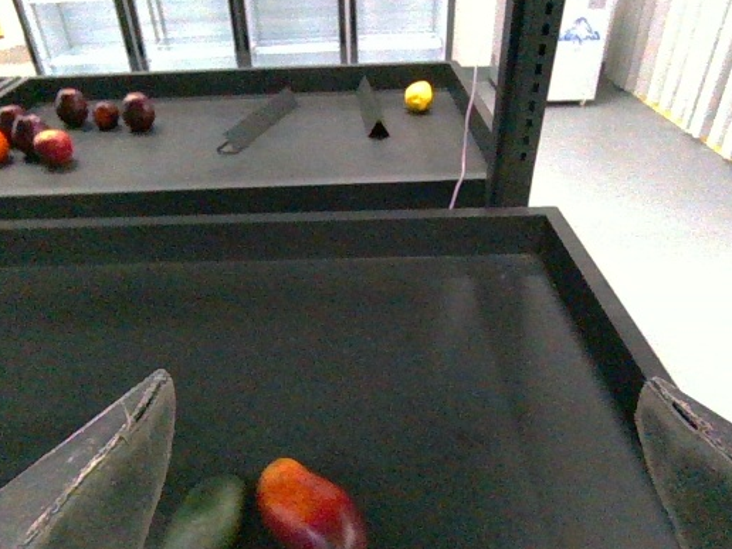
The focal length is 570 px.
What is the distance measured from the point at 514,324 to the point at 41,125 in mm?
1099

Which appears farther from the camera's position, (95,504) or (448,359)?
(448,359)

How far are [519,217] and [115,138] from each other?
964 millimetres

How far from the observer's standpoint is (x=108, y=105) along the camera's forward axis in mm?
1355

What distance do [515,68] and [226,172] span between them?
0.611 metres

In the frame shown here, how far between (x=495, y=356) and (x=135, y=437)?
645mm

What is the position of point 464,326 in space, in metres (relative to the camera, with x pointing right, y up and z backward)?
(0.128, -0.068, -0.739)

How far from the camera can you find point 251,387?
0.647 metres

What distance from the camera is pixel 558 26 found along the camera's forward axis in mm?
714

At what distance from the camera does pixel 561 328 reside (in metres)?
0.736

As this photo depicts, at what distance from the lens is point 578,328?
2.377 feet

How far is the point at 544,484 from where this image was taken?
1.779 ft

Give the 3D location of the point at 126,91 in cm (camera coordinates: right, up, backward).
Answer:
(-65.2, 50.0, -152.1)

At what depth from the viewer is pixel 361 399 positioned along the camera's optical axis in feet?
2.079

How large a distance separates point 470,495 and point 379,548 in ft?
0.335

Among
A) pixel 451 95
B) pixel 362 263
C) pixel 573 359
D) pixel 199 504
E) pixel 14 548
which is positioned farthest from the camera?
pixel 451 95

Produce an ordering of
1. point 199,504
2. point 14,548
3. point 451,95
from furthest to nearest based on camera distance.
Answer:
1. point 451,95
2. point 199,504
3. point 14,548

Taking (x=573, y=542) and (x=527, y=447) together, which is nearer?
(x=573, y=542)

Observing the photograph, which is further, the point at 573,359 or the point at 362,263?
the point at 362,263

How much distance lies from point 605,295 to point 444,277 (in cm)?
23.1

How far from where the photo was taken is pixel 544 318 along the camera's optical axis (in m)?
0.752

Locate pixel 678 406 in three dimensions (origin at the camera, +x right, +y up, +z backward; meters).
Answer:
(0.049, -0.021, -0.089)

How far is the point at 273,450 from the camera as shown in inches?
22.40
